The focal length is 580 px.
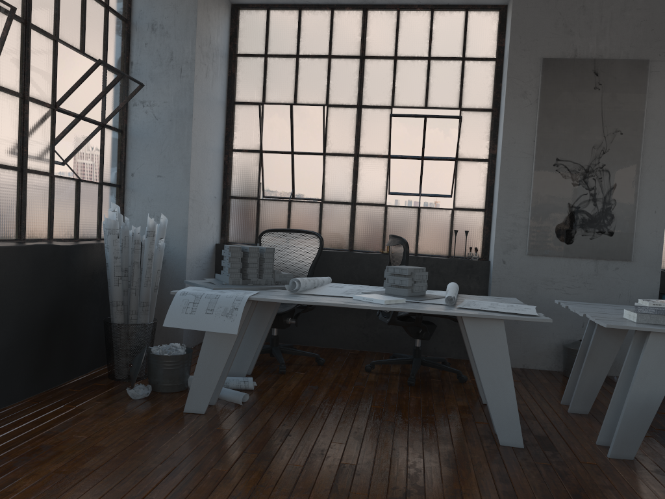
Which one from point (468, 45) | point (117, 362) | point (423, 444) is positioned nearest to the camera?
point (423, 444)

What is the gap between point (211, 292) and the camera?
3.21m

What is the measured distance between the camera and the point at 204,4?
4.79 metres

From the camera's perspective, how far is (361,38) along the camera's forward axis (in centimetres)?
532

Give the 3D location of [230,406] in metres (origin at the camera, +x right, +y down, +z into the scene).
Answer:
(-0.61, 0.84, 3.45)

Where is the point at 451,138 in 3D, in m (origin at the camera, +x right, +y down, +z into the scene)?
(1.05, -1.12, 5.11)

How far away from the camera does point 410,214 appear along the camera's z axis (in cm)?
534

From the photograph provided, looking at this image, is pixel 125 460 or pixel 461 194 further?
pixel 461 194

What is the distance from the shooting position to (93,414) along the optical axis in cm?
318

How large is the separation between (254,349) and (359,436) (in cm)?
122

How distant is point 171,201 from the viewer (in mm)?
4773

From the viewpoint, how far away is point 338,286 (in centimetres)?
403

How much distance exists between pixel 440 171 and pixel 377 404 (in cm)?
258

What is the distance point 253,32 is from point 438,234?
8.51 ft

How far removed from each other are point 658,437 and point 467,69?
11.2 ft

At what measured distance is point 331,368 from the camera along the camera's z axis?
4545 millimetres

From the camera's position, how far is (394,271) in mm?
3612

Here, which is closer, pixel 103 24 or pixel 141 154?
pixel 103 24

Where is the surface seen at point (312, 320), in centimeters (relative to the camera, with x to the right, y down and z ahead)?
(-18, 51, 536)

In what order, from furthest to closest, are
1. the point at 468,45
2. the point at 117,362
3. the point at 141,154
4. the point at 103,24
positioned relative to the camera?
the point at 468,45 → the point at 141,154 → the point at 103,24 → the point at 117,362

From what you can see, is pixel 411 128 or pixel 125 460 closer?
pixel 125 460

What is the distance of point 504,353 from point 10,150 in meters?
3.12

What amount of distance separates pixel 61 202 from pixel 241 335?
174 cm
